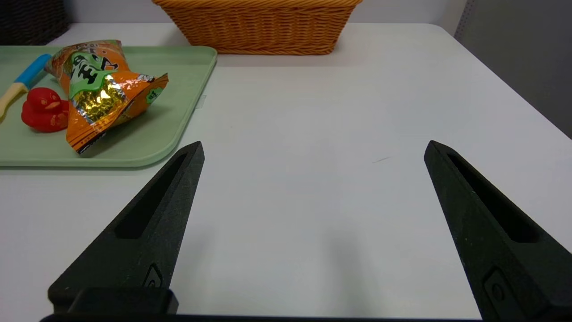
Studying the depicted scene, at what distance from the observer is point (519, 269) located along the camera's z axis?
0.066 m

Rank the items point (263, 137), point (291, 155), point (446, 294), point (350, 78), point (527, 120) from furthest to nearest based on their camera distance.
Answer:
point (350, 78) → point (527, 120) → point (263, 137) → point (291, 155) → point (446, 294)

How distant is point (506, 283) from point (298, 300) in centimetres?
13.1

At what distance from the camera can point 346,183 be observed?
25.3 centimetres

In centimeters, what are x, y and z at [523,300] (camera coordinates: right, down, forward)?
(5.3, 3.1, 6.5)

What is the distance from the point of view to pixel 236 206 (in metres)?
0.235

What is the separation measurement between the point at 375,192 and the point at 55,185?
0.278 m

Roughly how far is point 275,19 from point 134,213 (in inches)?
15.28

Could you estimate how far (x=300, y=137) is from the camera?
301mm

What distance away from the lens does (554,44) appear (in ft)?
2.005

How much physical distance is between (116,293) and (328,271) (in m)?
0.156

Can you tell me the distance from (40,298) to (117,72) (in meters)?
0.205

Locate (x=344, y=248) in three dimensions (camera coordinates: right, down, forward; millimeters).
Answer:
(40, 61, 206)

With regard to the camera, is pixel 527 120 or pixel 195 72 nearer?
pixel 527 120

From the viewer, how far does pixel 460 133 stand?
0.305 m

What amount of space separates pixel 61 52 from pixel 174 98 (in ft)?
0.455

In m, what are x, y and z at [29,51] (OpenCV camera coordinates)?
(-0.411, -0.177, 0.458)

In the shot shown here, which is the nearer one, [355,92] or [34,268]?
[34,268]

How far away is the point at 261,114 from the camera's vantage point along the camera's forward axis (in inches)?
13.10

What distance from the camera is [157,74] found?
1.325 ft

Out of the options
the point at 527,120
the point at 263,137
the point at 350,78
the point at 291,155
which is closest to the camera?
the point at 291,155

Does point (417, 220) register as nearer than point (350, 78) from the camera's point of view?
Yes

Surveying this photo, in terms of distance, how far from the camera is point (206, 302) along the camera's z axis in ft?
0.587
